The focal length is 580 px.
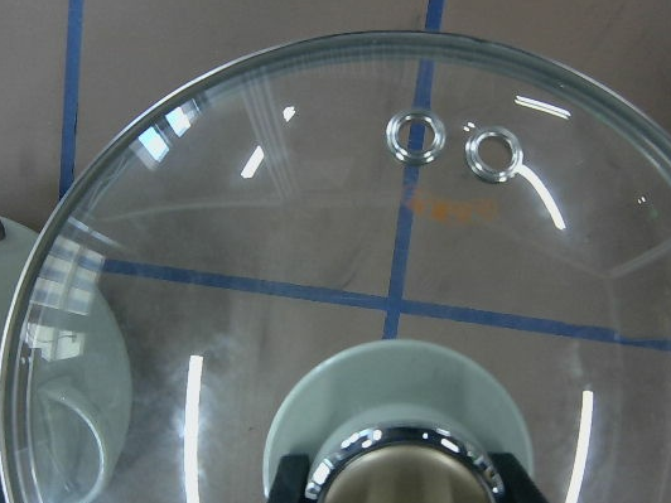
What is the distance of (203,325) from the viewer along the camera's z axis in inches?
14.74

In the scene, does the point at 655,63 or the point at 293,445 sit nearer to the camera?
the point at 293,445

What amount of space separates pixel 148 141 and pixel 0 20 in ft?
1.062

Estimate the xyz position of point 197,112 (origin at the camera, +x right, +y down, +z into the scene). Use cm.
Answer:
(-4.2, -4.2, 17.9)

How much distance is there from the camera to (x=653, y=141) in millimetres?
164

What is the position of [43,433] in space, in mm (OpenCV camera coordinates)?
(-92, 57, 186)

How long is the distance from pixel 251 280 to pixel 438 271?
12.8 cm

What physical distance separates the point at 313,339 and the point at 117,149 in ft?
0.848

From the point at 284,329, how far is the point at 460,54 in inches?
10.36

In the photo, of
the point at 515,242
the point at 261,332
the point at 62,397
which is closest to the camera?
the point at 62,397

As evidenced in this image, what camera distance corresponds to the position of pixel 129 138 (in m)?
0.172

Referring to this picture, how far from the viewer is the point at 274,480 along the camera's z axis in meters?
0.140

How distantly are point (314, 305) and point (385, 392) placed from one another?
0.895 feet

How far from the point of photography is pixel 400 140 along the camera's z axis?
0.827 ft

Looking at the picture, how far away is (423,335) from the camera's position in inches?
16.07

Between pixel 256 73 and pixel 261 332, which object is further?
pixel 261 332

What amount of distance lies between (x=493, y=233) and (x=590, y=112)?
0.221m

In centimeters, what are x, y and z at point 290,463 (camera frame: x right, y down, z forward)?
(-1.1, 5.4, 14.7)

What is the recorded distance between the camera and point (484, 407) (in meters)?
0.141

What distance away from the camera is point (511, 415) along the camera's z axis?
0.469 ft

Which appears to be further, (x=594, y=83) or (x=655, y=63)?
(x=655, y=63)

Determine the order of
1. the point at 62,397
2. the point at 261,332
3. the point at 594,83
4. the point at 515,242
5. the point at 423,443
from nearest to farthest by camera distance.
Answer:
1. the point at 423,443
2. the point at 594,83
3. the point at 62,397
4. the point at 515,242
5. the point at 261,332

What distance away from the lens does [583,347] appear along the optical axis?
1.183ft
